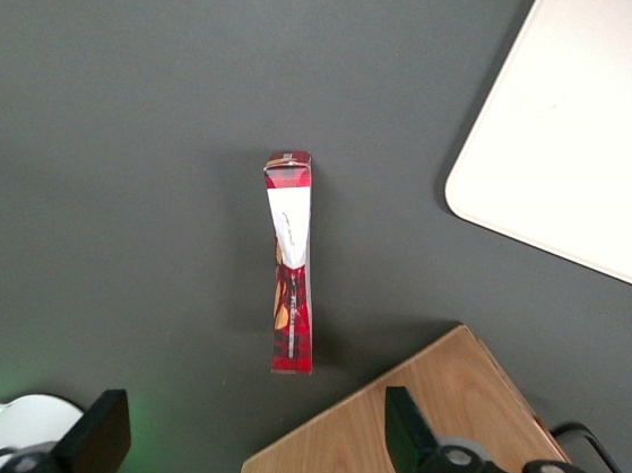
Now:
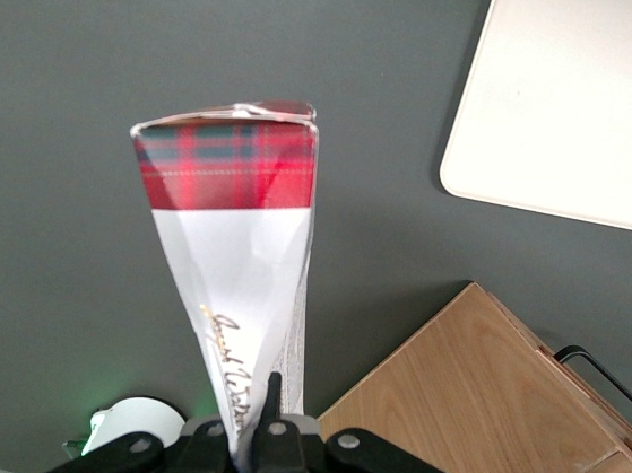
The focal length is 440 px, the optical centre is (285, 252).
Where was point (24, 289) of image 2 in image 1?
out of view
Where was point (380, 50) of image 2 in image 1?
[399, 24]
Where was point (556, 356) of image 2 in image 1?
[553, 432]
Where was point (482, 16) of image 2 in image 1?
[527, 5]
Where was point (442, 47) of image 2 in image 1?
[473, 35]
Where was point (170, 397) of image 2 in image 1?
[83, 402]
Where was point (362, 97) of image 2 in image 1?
[368, 79]
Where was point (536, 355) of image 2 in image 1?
[534, 428]
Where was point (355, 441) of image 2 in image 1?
on the gripper
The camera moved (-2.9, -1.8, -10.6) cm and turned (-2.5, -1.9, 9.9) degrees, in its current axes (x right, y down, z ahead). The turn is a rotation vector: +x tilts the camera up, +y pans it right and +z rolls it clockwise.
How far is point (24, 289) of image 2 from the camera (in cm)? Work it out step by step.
Same point in image 1: out of view, so can't triangulate
Depth ~ 66.0 cm
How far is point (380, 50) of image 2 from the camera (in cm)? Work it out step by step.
Same point in image 1: (399, 24)
Lens distortion: small
With the camera's turn undone = (399, 24) rotated by (2.5, 1.9, -9.9) degrees = (374, -21)
Shift in y = -21 - 50 = -71 px
Pixels from centre = -21 - 252 = -273 px
Depth = (focal length * move down - pixels from centre * move ahead) / shift = (440 * (-1.8) - (-273) * (-10.6)) / (-71) = (-792 - 2893.8) / (-71) = -3685.8 / (-71) = 51.9 cm
